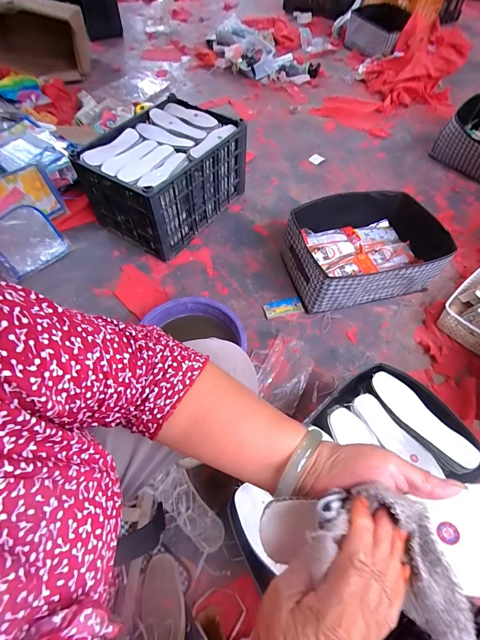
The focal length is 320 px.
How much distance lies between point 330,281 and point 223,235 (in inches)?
20.05

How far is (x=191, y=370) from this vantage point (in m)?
0.325

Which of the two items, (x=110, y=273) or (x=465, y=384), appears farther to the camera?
(x=110, y=273)

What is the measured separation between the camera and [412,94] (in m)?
1.715

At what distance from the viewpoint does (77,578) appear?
0.223 metres

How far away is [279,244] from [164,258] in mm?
414

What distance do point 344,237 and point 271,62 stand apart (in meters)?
1.398

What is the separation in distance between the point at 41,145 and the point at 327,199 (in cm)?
124.3

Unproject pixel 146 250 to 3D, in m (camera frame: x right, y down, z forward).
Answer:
(-0.339, -0.250, 1.153)

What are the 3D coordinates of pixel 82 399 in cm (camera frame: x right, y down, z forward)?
(-12.2, 6.1, 24.6)

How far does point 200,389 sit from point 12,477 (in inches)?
6.23

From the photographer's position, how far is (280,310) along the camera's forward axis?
3.276 ft

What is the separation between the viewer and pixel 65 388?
0.746ft

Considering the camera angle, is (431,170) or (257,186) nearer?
(257,186)

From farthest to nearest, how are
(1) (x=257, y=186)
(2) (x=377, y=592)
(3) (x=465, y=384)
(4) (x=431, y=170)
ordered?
(4) (x=431, y=170) > (1) (x=257, y=186) > (3) (x=465, y=384) > (2) (x=377, y=592)

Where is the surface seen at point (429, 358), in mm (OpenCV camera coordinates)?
(550, 112, 926)

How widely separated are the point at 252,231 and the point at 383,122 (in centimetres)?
108.4

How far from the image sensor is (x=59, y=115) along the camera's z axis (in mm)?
1845

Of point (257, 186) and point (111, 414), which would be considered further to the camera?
point (257, 186)

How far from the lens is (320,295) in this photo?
89.8 cm

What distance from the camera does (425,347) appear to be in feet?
3.092

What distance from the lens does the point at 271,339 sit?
0.966 meters

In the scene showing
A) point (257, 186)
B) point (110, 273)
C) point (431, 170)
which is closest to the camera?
point (110, 273)
